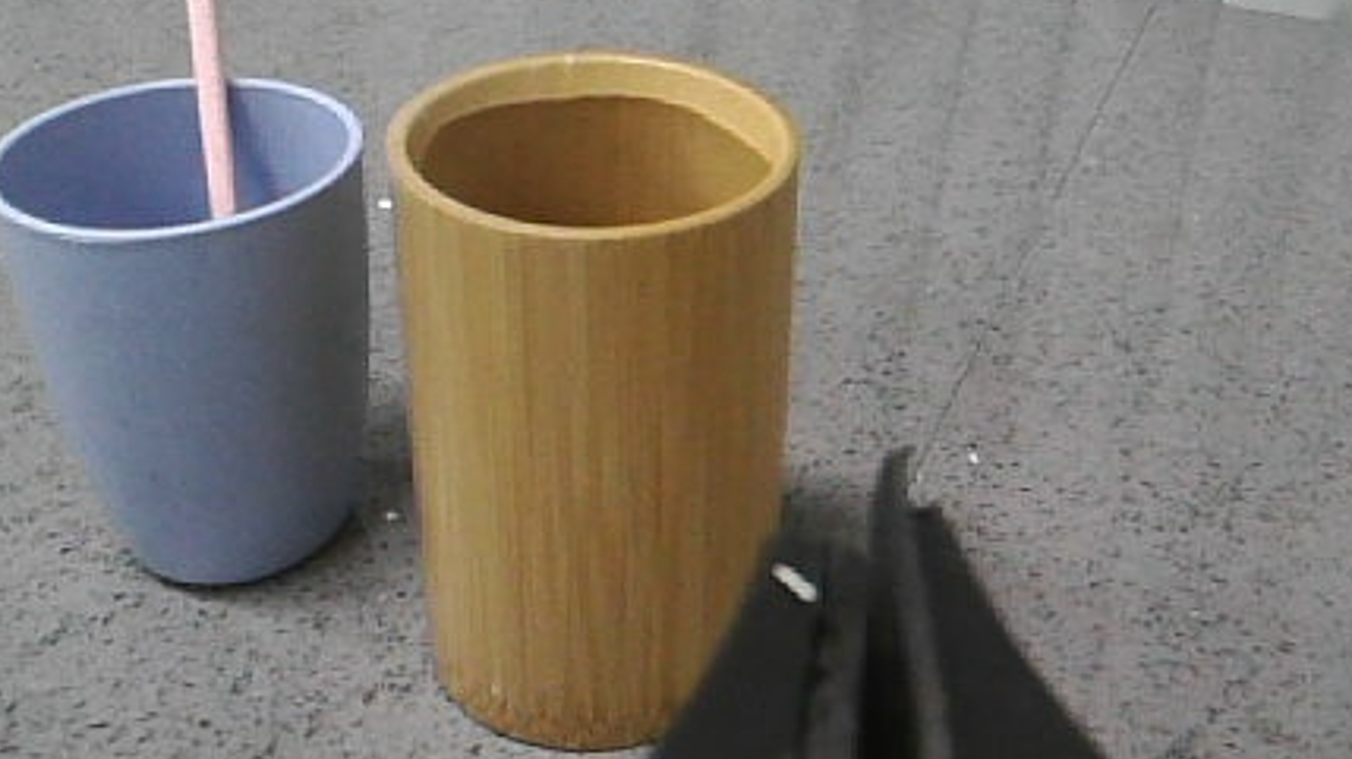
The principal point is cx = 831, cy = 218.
Q: Give me the signed offset of the blue cup from the camera along each of the axes x forward, y left, z up, in millimeters.
A: (330, 134, -26)
